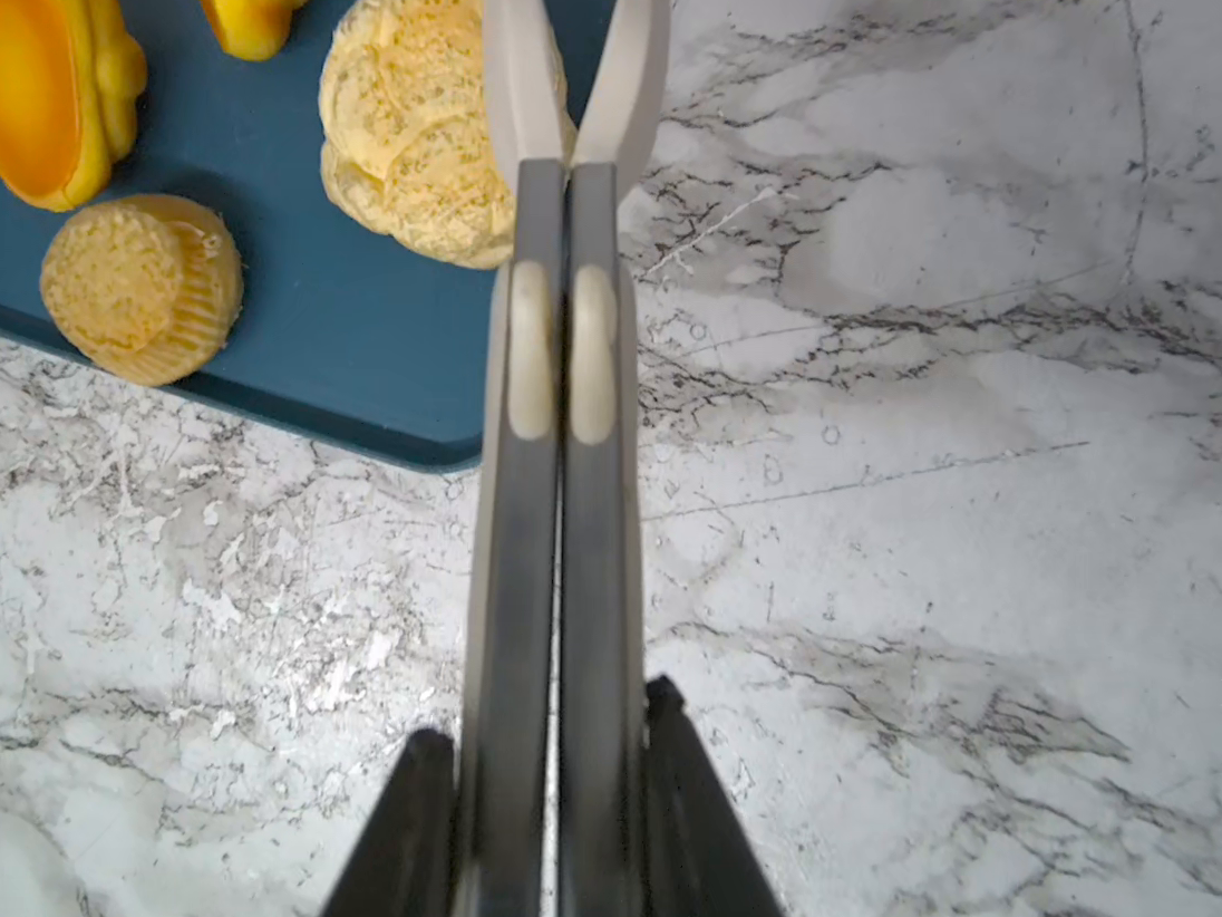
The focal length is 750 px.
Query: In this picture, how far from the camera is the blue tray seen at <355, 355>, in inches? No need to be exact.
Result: 11 inches
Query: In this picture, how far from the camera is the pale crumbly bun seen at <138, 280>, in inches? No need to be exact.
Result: 10 inches
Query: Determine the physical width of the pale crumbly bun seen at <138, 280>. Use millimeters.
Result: 66 millimeters
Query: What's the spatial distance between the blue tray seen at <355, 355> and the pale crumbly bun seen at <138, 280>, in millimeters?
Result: 76 millimeters
